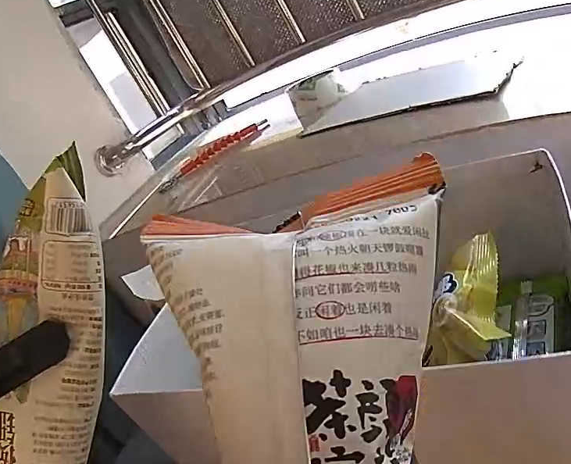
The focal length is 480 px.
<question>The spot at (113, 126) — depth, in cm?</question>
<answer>95.4 centimeters</answer>
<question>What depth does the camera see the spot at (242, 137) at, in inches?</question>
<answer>33.1 inches</answer>
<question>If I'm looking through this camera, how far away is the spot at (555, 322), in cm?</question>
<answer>30.5 centimeters</answer>
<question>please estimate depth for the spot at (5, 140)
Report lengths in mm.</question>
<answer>735 millimeters</answer>
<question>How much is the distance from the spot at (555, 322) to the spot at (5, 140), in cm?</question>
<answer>84.0 centimeters</answer>
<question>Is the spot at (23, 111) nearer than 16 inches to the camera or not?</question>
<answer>no</answer>
